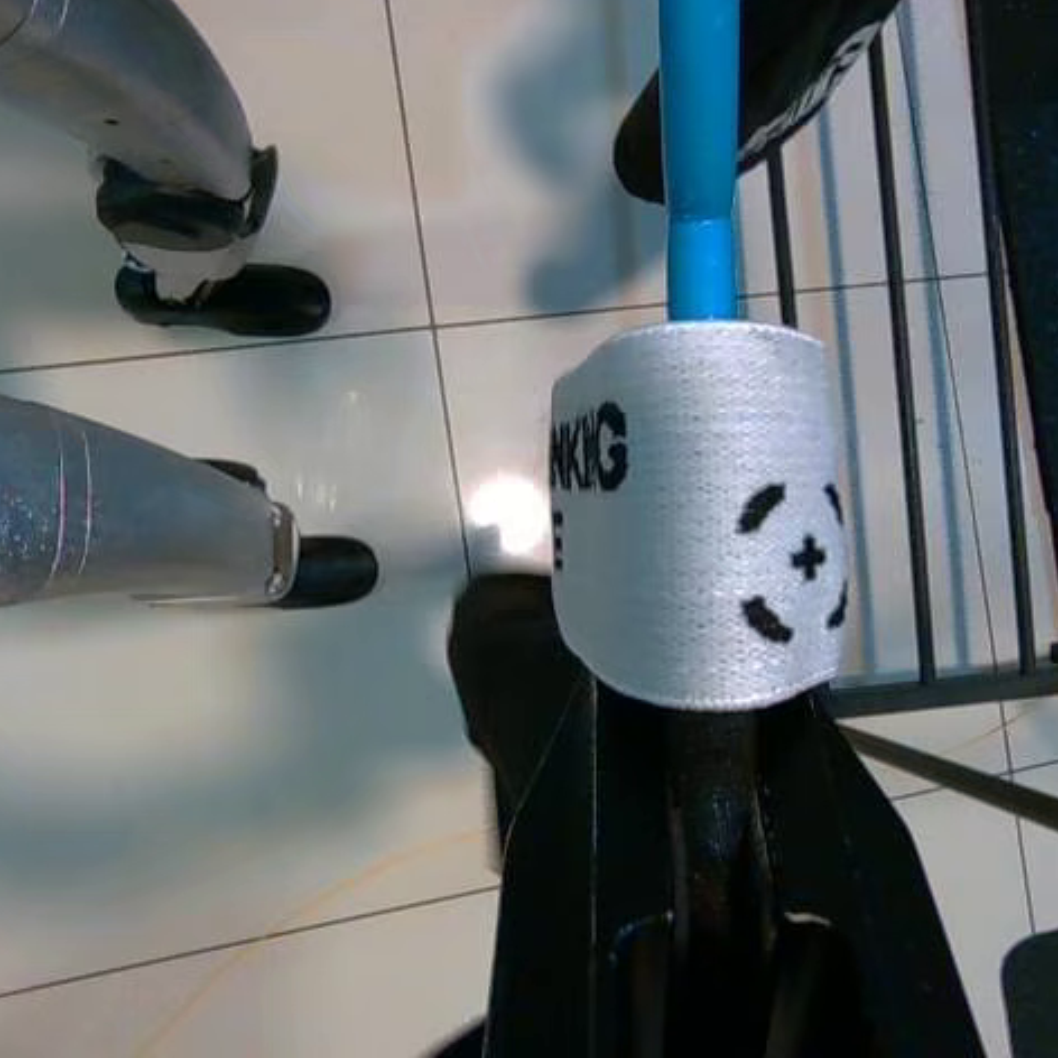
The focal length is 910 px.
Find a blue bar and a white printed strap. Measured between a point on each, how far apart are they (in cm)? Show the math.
Blue bar: at (707, 93), depth ≈ 8.8 cm
White printed strap: at (702, 586), depth ≈ 7.3 cm
Difference in the image plane ≈ 4.7 cm
Depth difference = 8.8 - 7.3 = 1.5 cm
Distance = sqrt(difference in the image plane^2 + depth difference^2) = sqrt(4.7^2 + 1.5^2) = 4.9 cm
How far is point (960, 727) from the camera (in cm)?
87.2
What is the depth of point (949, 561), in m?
0.83
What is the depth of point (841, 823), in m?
0.07
